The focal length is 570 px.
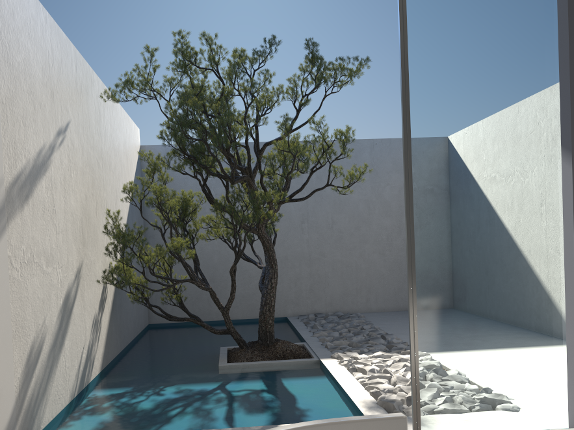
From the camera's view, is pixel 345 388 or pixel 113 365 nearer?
pixel 345 388

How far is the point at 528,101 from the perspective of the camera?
3.31 m

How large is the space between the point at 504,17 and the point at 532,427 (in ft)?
7.58

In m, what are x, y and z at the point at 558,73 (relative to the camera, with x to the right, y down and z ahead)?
(1.53, -0.79, 3.34)

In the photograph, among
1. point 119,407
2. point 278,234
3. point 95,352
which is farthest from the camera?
point 278,234

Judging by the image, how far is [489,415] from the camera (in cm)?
320

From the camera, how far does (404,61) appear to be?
3.24 metres

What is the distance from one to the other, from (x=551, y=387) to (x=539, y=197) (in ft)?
3.56

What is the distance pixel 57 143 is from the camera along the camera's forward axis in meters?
4.48

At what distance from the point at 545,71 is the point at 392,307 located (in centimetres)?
625

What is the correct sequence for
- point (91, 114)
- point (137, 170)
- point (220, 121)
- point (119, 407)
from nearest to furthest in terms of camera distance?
point (119, 407)
point (220, 121)
point (91, 114)
point (137, 170)

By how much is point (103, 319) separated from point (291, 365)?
195 cm

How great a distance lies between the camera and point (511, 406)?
127 inches

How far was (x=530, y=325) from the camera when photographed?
325 cm

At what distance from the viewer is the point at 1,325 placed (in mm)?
3152

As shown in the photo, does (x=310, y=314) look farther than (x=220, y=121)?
Yes

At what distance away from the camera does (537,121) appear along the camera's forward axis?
331 cm

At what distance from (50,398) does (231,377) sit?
1.74 meters

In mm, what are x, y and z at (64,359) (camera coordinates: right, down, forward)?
(-1701, 1104, 4295)

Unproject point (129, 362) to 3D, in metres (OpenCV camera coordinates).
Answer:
(-1.69, 1.59, 6.05)

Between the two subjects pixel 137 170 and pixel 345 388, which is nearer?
pixel 345 388

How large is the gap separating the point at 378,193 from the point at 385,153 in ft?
2.09

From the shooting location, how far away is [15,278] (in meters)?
3.42
